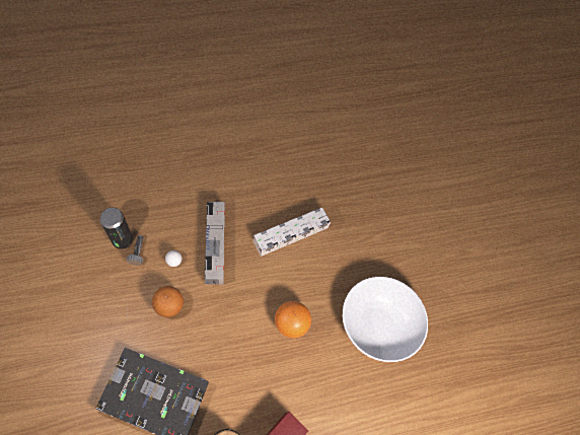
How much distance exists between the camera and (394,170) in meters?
1.342

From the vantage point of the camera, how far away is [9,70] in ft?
4.336

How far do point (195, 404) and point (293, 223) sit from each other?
480mm

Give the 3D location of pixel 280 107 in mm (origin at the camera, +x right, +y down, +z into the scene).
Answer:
(-30, -315, 1385)

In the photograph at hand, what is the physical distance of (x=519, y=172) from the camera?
1.392 m

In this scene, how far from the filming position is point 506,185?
4.489 ft

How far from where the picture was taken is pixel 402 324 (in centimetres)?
114.5

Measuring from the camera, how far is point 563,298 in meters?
1.242

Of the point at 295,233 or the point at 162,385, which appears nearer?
the point at 162,385

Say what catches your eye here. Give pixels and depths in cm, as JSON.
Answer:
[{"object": "bowl", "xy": [384, 319], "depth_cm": 115.0}, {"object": "can", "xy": [116, 227], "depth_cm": 102.7}, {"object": "bolt", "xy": [135, 256], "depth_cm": 109.8}]

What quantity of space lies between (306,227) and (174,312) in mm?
381

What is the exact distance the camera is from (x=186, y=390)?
99.6 cm

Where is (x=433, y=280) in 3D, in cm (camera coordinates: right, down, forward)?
(35.4, 15.8, 121.6)

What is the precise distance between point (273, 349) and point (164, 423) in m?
0.285

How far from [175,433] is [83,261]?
0.461 meters

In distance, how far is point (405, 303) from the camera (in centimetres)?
115.1
